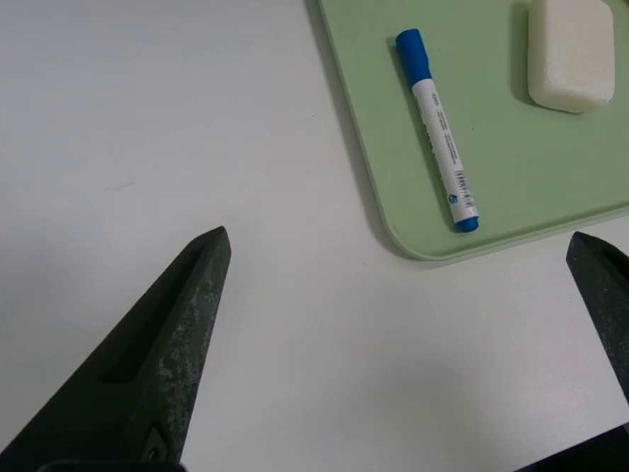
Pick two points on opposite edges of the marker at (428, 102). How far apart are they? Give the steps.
True size ≈ 14.5 cm
Endpoints: (405, 30), (471, 231)
Size in pixels = √((471 - 405)² + (231 - 30)²) = 212 px
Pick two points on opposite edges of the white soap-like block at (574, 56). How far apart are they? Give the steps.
True size ≈ 6.4 cm
Endpoints: (528, 56), (614, 56)
Size in pixels = 614 - 528 = 86 px
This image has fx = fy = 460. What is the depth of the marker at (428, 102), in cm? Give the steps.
Depth = focal length · true size / size in pixels = 460 · 14.5 / 212 = 31.5 cm
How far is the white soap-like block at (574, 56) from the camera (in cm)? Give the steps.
Depth = focal length · true size / size in pixels = 460 · 6.4 / 86 = 34.2 cm
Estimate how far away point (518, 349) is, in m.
0.306
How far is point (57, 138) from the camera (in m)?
0.266
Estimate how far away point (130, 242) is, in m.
0.265
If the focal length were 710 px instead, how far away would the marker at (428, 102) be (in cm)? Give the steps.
Depth = focal length · true size / size in pixels = 710 · 14.5 / 212 = 48.6 cm
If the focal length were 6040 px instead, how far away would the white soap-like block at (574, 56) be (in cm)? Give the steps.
Depth = focal length · true size / size in pixels = 6040 · 6.4 / 86 = 449.5 cm
